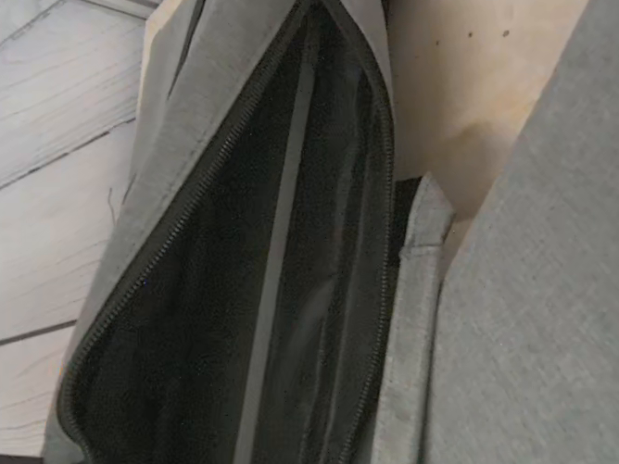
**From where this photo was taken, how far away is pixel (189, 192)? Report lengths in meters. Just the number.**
0.208

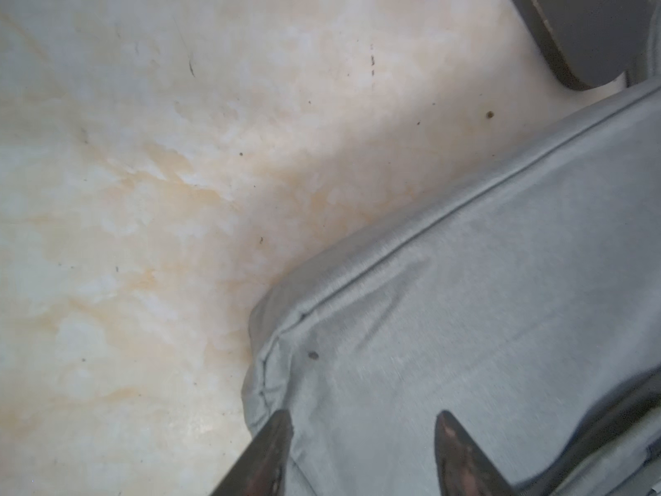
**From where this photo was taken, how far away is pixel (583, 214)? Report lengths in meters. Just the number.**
0.181

